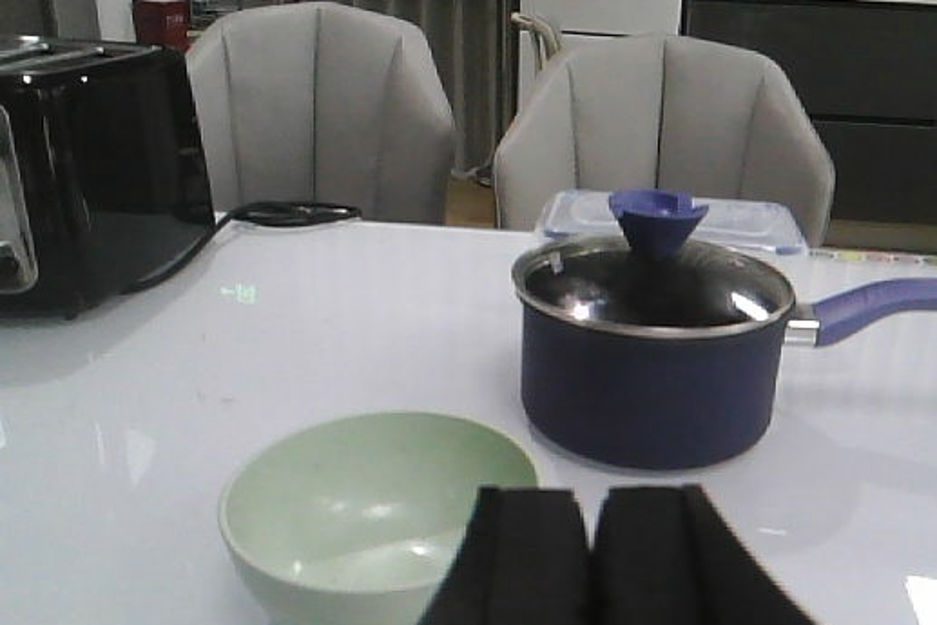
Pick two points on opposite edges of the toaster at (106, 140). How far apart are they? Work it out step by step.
Real size ≈ 21.4 cm
Edges: (106, 42), (106, 298)
Apparent size = 298 − 42 = 256 px
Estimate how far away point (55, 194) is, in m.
0.63
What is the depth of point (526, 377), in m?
0.55
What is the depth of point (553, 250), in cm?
56.7
